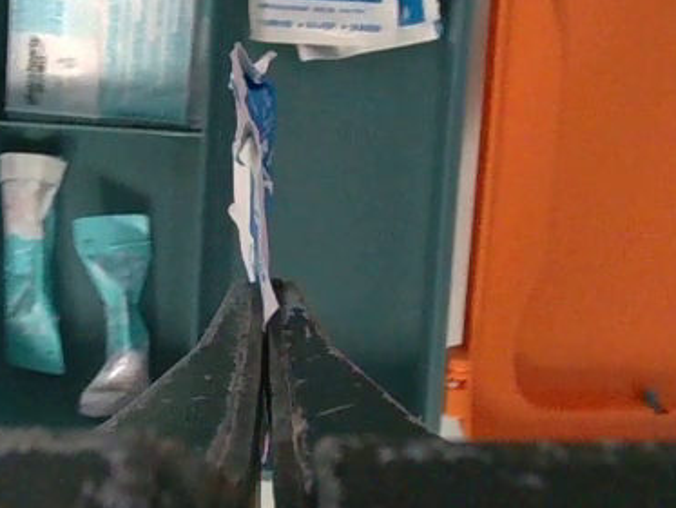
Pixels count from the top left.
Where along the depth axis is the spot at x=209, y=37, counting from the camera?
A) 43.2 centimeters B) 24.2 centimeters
B
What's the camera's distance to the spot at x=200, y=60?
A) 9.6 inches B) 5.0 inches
A
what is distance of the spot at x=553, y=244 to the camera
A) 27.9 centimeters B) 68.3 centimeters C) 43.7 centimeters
A
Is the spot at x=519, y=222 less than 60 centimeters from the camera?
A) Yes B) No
A
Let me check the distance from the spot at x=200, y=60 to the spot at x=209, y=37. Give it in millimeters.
8 millimeters
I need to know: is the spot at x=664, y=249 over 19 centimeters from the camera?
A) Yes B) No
A
